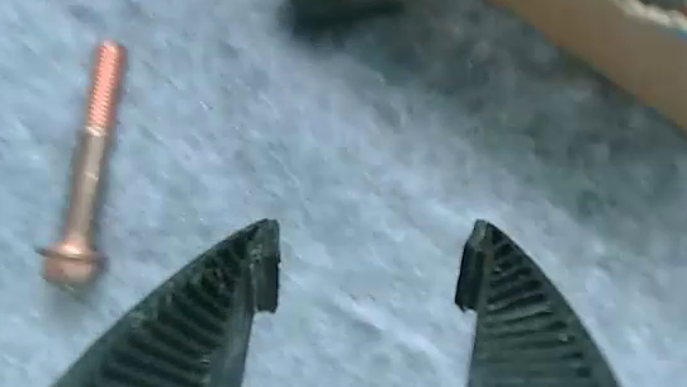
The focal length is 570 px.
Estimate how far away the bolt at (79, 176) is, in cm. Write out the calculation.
Actual span ≈ 7.6 cm
Opposite edges: (67, 286), (95, 47)
Span in the image = √((95 − 67)² + (286 − 47)²) = 241 px
Depth = focal length × actual span ÷ span in the image = 570 × 7.6 ÷ 241 = 18.0 cm
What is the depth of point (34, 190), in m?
0.19
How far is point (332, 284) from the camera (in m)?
0.17
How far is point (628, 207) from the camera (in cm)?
16.9
